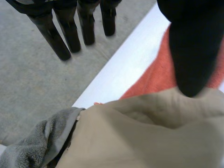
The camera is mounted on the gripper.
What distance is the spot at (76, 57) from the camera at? around 62.4cm
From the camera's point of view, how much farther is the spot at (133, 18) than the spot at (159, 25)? around 18.5cm
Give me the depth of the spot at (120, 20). around 68.0cm
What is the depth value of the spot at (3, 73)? around 51.8cm
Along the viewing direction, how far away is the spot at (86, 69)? around 65.3cm
